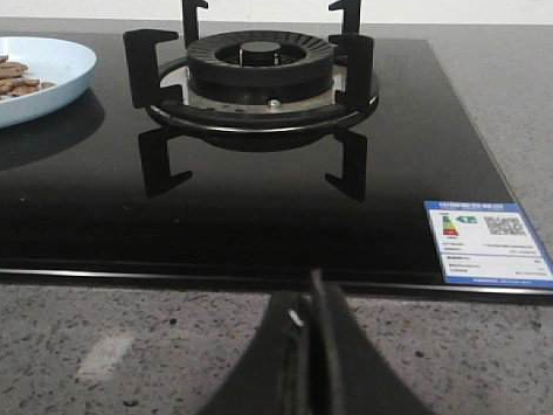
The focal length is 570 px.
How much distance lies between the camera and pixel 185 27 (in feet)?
1.617

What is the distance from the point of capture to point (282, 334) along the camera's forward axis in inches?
3.69

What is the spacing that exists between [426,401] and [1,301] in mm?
167

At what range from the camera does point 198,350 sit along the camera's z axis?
211 millimetres

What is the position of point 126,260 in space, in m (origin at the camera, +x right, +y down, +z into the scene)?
(-0.064, 0.022, 0.252)

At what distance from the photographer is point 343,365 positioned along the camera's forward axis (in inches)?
3.31

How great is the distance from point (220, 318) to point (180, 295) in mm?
22

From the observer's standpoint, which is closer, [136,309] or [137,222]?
[136,309]

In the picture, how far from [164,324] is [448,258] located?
120 mm

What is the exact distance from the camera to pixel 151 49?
370 mm

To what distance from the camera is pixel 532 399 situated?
0.620ft

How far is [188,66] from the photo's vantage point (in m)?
0.415

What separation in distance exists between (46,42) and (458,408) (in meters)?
0.475

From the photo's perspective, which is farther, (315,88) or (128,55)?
(315,88)

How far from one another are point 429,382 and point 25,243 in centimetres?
18.2

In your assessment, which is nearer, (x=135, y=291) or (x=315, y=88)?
(x=135, y=291)

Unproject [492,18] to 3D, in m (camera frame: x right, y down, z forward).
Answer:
(0.257, -0.225, 0.668)

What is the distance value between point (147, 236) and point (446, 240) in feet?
0.442

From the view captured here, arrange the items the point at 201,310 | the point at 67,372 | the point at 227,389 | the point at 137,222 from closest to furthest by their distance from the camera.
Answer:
1. the point at 227,389
2. the point at 67,372
3. the point at 201,310
4. the point at 137,222

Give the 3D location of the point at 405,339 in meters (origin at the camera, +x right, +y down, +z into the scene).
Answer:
(0.047, 0.048, 0.213)

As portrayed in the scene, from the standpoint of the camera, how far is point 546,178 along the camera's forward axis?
1.062 feet

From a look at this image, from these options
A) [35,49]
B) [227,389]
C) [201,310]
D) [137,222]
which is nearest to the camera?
[227,389]

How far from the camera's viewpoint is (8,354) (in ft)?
0.697
